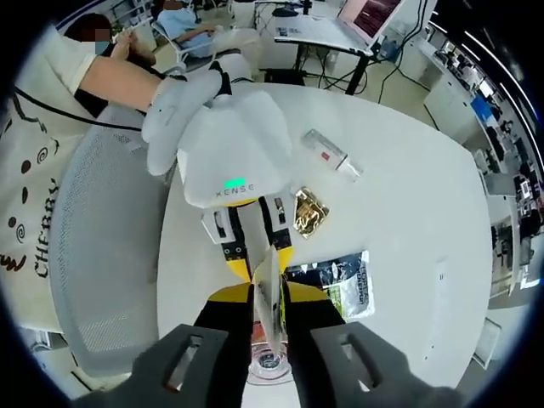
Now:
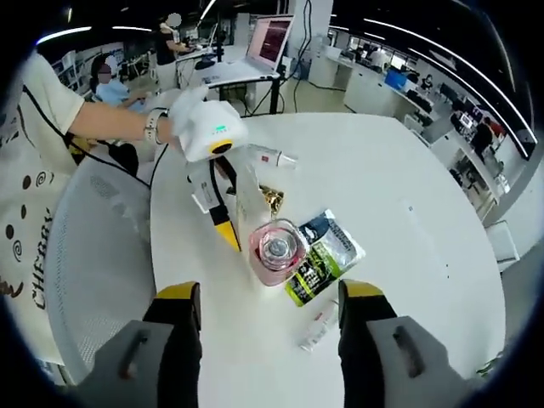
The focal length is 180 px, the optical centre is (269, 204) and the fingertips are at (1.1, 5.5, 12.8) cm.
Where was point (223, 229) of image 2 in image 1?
[235, 266]
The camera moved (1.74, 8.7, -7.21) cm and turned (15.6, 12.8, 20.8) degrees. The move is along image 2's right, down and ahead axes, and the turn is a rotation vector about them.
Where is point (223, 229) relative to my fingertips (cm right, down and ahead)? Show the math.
Same point in image 1: (235, 266)
Lens distortion: small
With the camera's turn undone = (235, 266) rotated by (-15.6, -12.8, -20.8) degrees = (223, 352)
Disparity in y = 352 - 229 = 123 px
Pixels from centre = 352 - 204 = 148 px
Depth = (focal length * move down - pixels from centre * move ahead) / disparity = (180 * 8.7 - 148 * (-7.21)) / 123 = (1566 - (-1067.08)) / 123 = 2633.08 / 123 = 21.4 cm
Right of the camera ~ -5.7 cm
Down from the camera ~ 3.1 cm
Offset = (right, down, depth) - fingertips = (-5.7, 3.1, 21.4) - (1.1, 5.5, 12.8) = (-6.8, -2.4, 8.6) cm
Between the fingers? no
